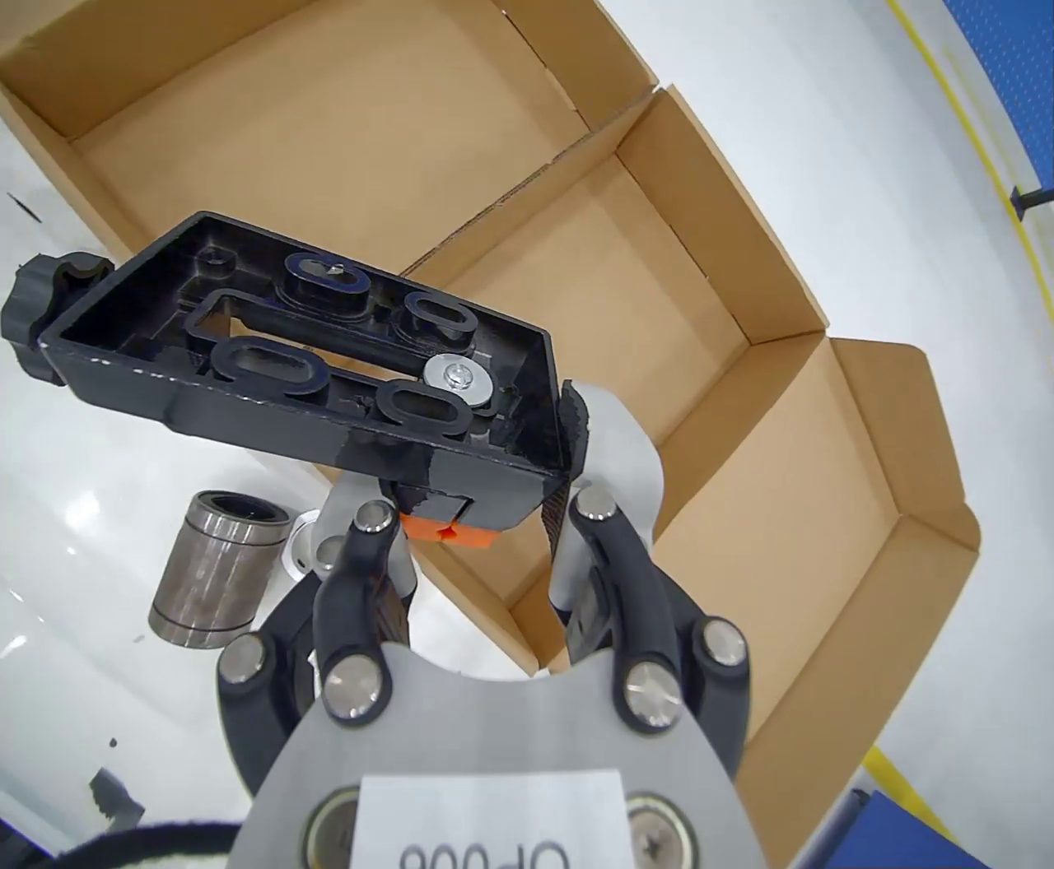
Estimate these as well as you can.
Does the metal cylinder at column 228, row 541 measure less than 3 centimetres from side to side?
no
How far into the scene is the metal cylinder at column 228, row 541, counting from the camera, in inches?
Estimated at 7.7 inches.
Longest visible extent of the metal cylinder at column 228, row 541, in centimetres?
8.2 centimetres.
